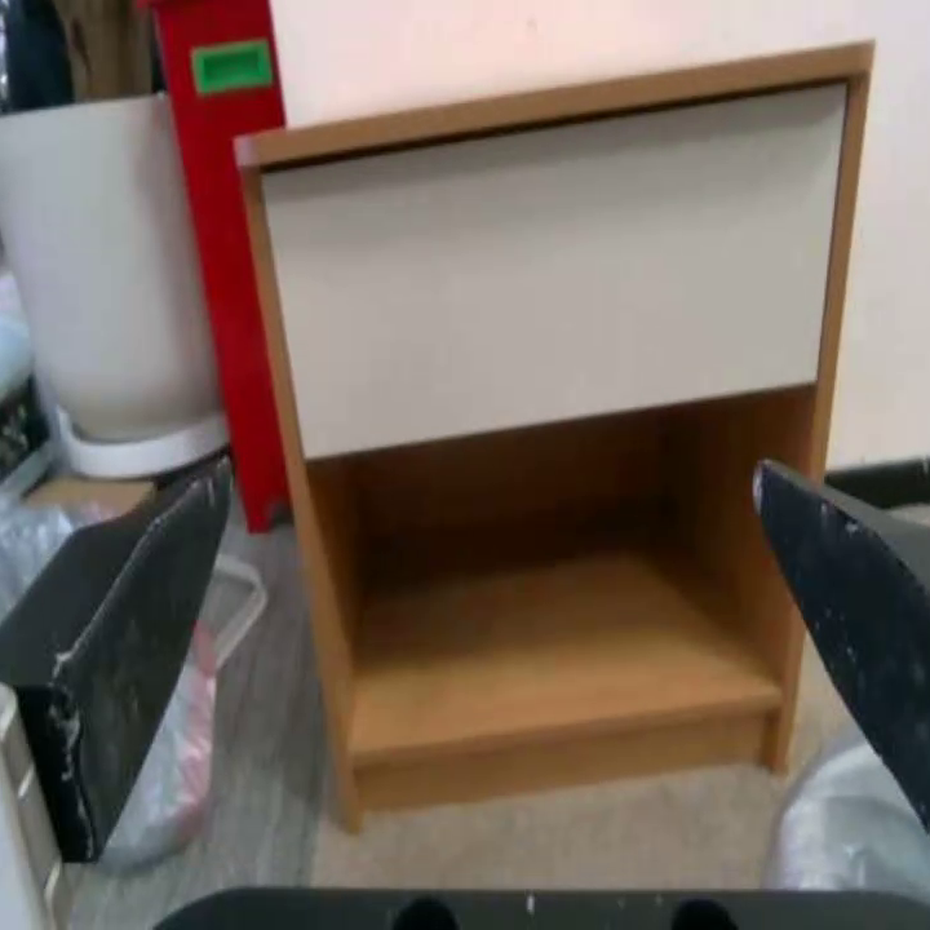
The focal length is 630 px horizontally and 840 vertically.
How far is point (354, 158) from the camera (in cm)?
38.3
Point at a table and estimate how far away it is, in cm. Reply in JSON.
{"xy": [556, 260], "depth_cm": 40.8}
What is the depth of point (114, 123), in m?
0.901
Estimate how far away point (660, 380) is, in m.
0.439
